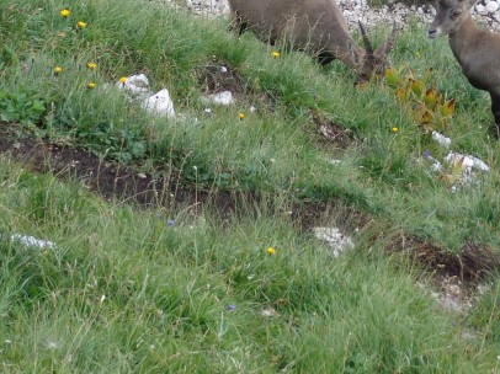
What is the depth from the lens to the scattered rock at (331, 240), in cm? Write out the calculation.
Opposite edges: (316, 226), (344, 253)
True size across the line of sight ≈ 22.9 cm
Apparent size = √((344 - 316)² + (253 - 226)²) = 39 px
Focal length ≈ 2060 px
Distance = focal length × true size / apparent size = 2060 × 22.9 / 39 = 1209.6 cm
